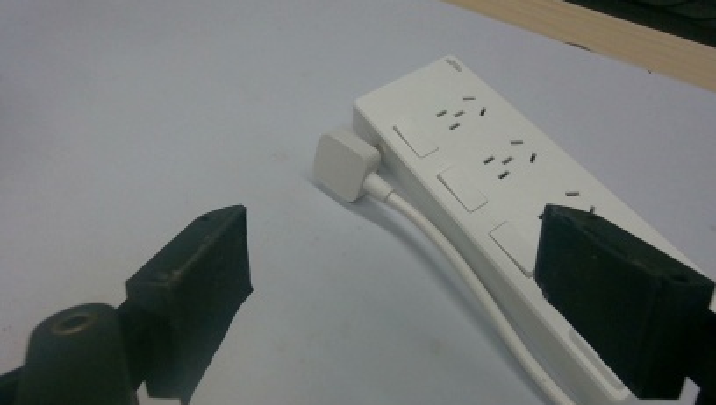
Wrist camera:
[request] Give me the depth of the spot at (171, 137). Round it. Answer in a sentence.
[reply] That's 27cm.
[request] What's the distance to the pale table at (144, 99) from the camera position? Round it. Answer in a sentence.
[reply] That's 29cm.
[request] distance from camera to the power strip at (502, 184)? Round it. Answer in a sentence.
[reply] Its depth is about 22cm.
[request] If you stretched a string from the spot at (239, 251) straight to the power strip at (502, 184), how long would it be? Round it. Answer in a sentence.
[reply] My estimate is 17cm.
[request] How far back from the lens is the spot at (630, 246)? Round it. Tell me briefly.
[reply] About 8cm.
